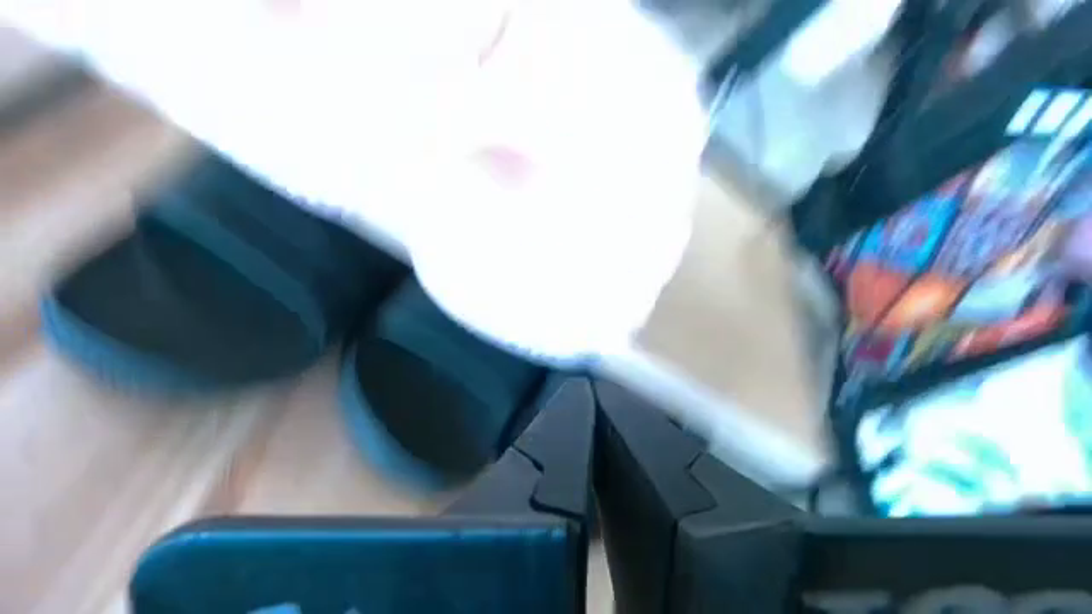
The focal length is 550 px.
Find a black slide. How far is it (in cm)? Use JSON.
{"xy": [210, 306], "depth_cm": 24.7}
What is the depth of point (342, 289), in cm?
27.9
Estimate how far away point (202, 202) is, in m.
0.254
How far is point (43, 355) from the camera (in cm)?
22.9
